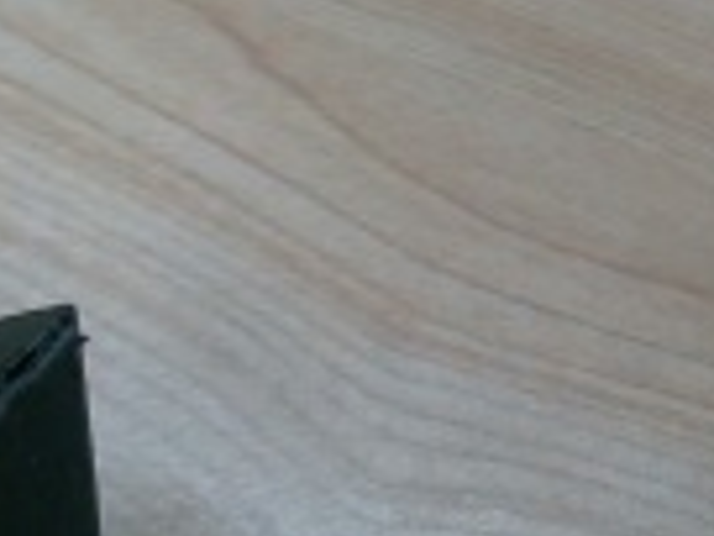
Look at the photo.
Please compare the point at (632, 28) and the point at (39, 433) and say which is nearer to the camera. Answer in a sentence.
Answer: I'd say the point at (39, 433).
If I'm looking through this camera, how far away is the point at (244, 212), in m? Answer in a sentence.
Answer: It's roughly 0.13 m from the lens.
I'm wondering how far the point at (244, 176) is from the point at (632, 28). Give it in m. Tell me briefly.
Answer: Around 0.05 m.
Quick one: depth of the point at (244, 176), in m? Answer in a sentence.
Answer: That's 0.14 m.
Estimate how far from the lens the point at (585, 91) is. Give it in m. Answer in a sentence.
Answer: The camera is 0.14 m from the point at (585, 91).
